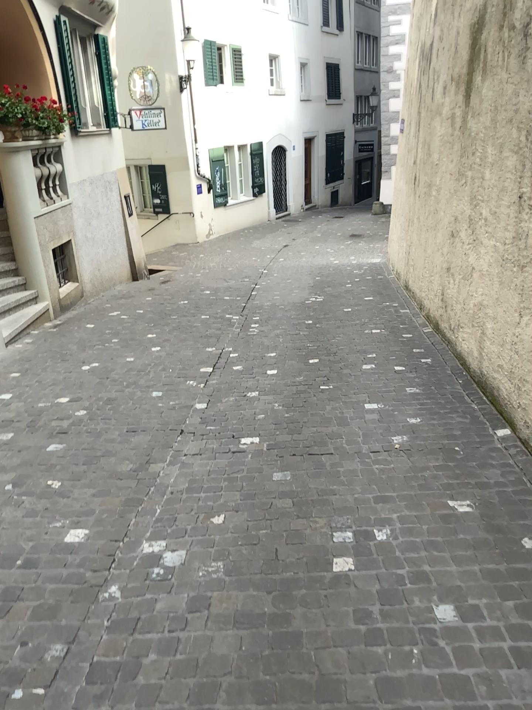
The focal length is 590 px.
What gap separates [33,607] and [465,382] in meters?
3.55

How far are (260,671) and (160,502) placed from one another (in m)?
1.34

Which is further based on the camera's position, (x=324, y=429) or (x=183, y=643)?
(x=324, y=429)

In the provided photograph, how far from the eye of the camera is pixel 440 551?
2.50m

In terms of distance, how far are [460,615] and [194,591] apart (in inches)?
40.1

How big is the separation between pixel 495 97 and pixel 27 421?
4.06 meters

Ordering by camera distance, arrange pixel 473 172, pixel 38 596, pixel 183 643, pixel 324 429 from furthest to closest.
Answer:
pixel 473 172 → pixel 324 429 → pixel 38 596 → pixel 183 643

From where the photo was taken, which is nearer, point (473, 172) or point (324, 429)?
point (324, 429)

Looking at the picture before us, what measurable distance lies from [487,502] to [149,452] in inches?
80.6

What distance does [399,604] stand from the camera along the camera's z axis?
2.20m

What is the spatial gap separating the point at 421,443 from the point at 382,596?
4.99 ft

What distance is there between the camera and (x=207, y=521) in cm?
291

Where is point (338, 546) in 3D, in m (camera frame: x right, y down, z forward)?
(0.32, 0.88, 2.61)

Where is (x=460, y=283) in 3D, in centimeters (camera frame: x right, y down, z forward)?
(161, -53, 488)

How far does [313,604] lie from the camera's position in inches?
88.3

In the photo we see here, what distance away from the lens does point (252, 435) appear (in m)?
3.96

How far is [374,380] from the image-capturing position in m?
4.90

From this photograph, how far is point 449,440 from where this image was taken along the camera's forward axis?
3.65 metres

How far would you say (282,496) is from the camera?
3102 millimetres

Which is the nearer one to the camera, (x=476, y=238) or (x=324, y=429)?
(x=324, y=429)

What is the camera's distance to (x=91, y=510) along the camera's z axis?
3.10 meters

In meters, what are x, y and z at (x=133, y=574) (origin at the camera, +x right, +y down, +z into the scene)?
(-0.56, 0.97, 2.53)

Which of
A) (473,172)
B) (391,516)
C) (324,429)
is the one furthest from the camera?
(473,172)
